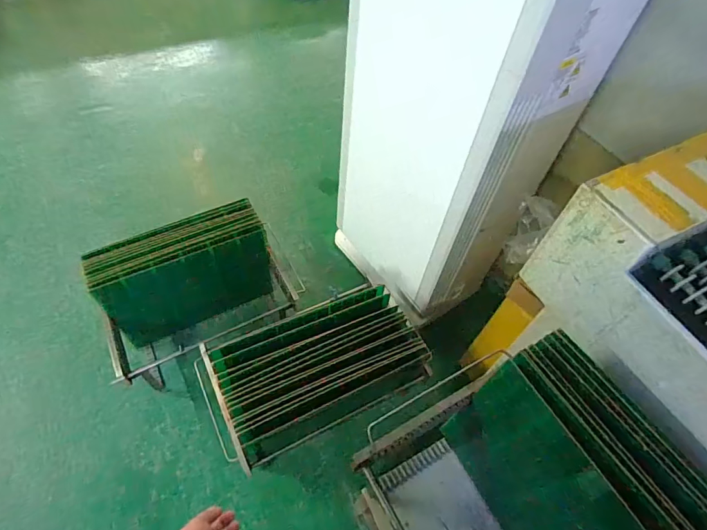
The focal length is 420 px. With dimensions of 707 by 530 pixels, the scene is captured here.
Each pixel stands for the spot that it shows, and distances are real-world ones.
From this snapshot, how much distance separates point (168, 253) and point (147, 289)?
0.767 ft

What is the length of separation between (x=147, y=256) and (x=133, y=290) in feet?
0.661

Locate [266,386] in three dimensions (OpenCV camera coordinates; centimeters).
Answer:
(-27.0, 37.9, 131.6)

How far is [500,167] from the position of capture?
1068mm

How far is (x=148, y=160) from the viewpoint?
212.8 centimetres

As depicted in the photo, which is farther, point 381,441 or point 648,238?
point 381,441

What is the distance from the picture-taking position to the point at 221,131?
2.309 metres

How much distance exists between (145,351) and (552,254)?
140.8 centimetres

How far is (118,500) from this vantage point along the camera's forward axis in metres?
1.322

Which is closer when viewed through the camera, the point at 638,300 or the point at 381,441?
the point at 638,300

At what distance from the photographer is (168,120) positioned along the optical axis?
2.280 meters

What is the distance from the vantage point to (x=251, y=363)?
129.5cm

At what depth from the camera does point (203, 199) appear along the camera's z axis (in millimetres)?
2079

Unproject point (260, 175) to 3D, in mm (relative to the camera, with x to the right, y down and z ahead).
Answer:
(-483, -465, 2208)

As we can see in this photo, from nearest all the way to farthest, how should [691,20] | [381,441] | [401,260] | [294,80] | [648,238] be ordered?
[648,238]
[381,441]
[691,20]
[401,260]
[294,80]

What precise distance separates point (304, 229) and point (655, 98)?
1349mm

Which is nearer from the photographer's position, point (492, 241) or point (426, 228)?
point (426, 228)

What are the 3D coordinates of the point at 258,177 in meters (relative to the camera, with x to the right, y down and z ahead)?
(-0.492, -0.454, 2.204)

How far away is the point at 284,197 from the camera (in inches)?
85.02

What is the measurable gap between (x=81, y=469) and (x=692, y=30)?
2.131 m

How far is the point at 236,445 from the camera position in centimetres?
121.6

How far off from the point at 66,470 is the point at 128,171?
1339 mm

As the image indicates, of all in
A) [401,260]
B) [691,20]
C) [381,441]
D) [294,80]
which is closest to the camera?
[381,441]
